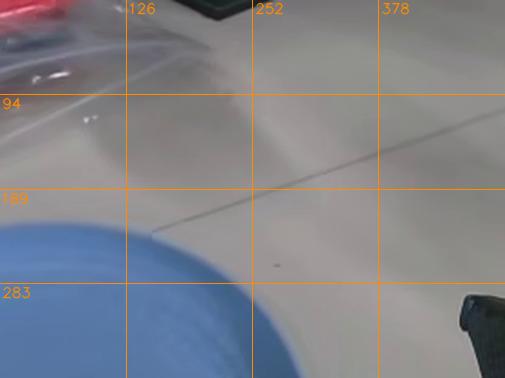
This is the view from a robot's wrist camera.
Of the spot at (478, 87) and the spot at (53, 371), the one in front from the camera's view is the spot at (53, 371).
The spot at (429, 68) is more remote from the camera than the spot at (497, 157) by 8.5 cm.
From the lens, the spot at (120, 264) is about 30.0 cm away.
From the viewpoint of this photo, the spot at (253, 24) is 54.0 cm away.
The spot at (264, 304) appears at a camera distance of 30.1 cm.
